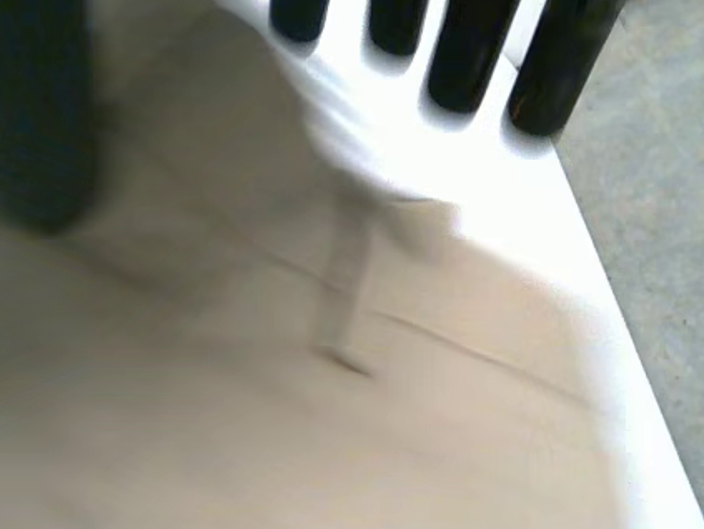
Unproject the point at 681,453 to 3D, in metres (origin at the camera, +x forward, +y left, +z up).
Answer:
(0.611, -0.288, -0.164)

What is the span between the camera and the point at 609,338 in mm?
641

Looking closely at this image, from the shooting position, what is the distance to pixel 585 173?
0.779 metres

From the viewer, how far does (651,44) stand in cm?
78.3

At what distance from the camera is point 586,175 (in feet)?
2.549

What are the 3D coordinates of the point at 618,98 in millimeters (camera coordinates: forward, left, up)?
(787, -315, 197)

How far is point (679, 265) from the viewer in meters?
0.672

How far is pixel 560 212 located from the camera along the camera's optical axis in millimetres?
723

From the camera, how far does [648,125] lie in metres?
0.747

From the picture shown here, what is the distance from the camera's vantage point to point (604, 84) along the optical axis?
807mm

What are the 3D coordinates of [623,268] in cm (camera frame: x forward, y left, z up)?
(70.8, -28.1, -0.3)

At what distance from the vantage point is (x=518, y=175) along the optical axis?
697mm
